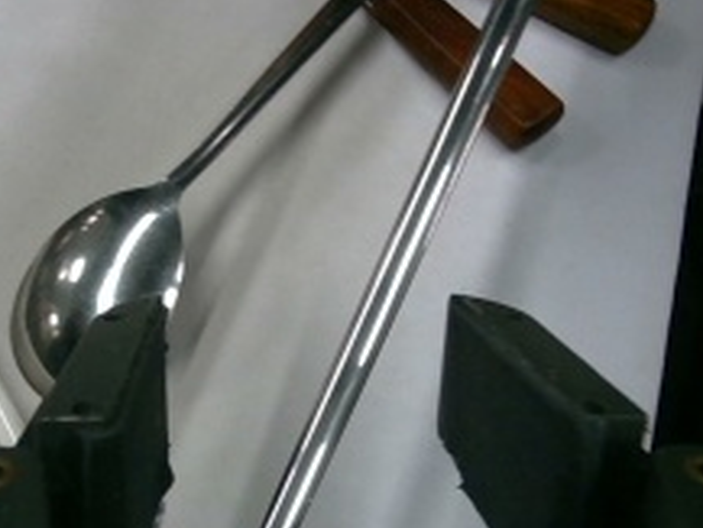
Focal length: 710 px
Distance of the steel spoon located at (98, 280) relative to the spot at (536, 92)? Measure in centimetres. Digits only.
11.5

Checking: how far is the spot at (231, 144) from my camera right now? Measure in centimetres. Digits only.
18.1

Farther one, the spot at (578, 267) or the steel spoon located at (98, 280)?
spot at (578, 267)

